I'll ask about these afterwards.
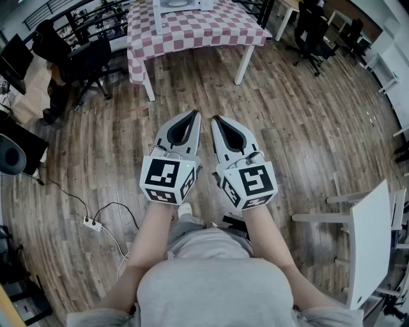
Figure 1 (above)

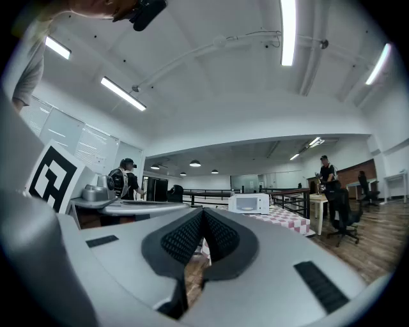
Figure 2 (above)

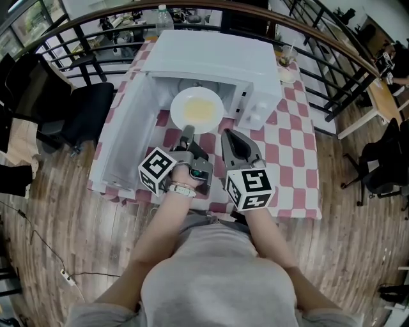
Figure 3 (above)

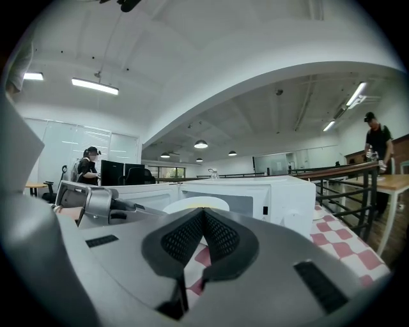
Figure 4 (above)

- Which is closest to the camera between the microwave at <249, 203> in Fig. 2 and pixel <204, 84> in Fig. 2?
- the microwave at <249, 203> in Fig. 2
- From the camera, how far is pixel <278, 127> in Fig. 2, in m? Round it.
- 1.8 m
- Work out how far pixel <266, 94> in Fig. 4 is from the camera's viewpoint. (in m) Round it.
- 2.4 m
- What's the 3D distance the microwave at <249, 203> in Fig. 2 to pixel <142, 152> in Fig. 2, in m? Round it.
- 3.6 m
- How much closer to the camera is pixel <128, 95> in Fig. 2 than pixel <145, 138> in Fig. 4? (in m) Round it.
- 1.4 m
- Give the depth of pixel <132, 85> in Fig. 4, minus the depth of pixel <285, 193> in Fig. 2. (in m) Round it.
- 0.5 m
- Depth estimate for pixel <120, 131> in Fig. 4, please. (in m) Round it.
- 2.4 m
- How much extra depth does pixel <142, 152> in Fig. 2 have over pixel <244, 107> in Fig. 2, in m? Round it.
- 0.9 m
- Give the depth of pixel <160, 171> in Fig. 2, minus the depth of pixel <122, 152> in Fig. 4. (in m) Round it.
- 3.5 m
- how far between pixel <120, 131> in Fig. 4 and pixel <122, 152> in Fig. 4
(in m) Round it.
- 0.7 m
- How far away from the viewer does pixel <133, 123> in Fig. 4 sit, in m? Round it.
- 2.8 m
